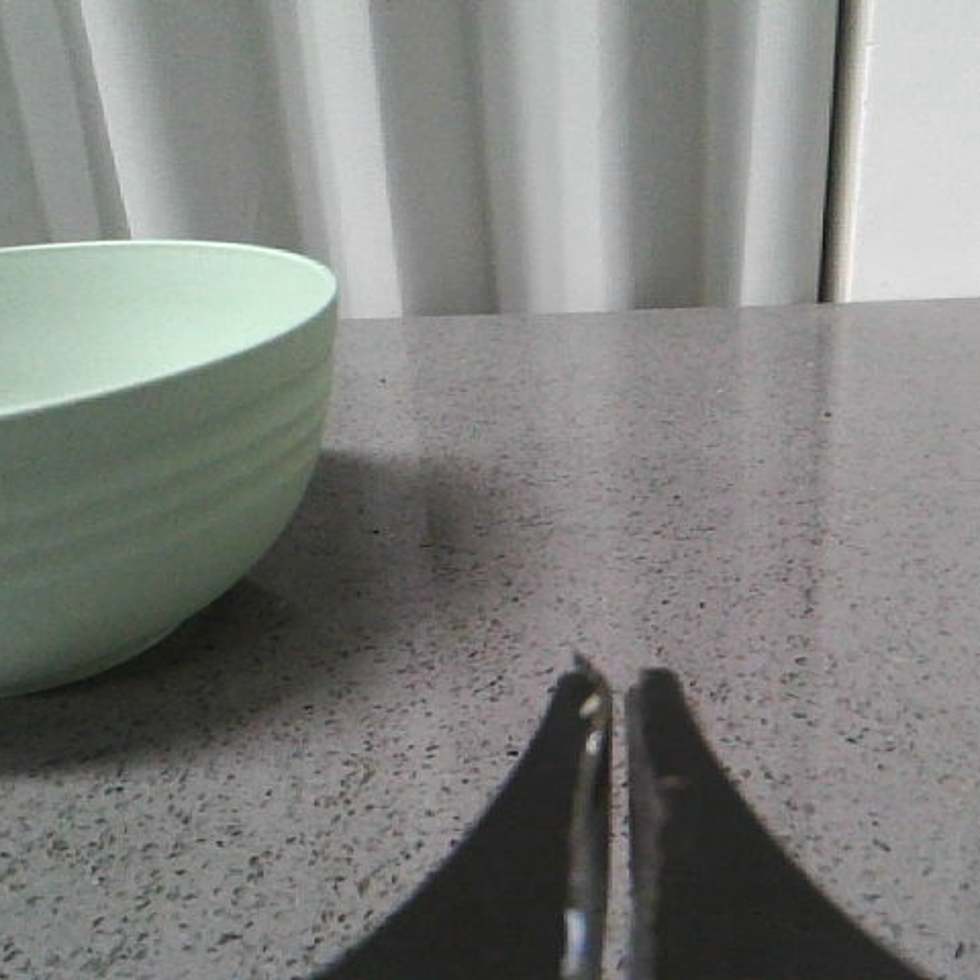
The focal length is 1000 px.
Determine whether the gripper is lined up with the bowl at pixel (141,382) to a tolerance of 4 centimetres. no
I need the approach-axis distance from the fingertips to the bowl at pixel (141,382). ~11.2 centimetres
